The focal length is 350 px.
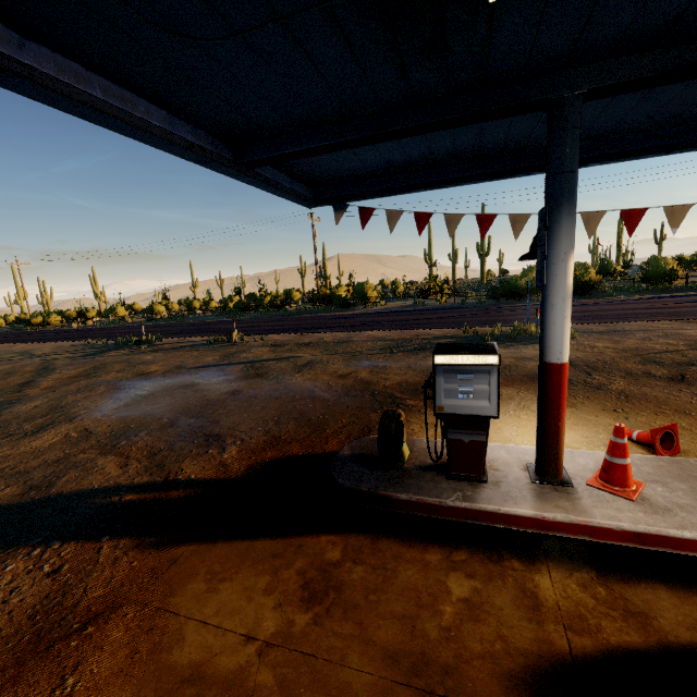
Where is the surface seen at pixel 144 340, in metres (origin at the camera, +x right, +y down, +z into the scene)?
(-10.63, -0.43, 18.14)

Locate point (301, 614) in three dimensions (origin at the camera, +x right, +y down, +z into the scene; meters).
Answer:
(-0.38, 2.13, 2.78)

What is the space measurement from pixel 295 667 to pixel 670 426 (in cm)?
519

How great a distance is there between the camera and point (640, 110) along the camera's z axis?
163 inches

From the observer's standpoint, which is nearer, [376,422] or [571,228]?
[571,228]

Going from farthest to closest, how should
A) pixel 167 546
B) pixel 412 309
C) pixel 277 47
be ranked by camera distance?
pixel 412 309 > pixel 167 546 > pixel 277 47

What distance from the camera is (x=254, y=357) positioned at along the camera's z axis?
12531 mm

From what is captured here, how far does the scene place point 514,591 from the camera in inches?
112

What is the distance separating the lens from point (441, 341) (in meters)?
12.2

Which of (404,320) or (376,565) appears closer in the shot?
(376,565)

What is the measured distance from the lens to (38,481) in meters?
5.14

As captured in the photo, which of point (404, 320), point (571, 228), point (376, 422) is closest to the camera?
point (571, 228)

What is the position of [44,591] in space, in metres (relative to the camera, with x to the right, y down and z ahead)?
(-2.80, 2.24, 3.21)

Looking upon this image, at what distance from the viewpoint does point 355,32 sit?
2473mm

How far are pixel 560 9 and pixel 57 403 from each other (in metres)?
12.0

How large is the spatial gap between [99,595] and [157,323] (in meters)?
31.6

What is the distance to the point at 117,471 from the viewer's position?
527 cm

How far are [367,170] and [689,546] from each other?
5949 millimetres

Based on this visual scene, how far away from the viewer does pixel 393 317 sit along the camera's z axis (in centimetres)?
1964

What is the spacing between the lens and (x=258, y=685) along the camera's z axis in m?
2.31

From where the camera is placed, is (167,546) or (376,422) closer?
(167,546)

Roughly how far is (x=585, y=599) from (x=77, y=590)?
14.3 feet

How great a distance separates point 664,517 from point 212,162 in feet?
19.3
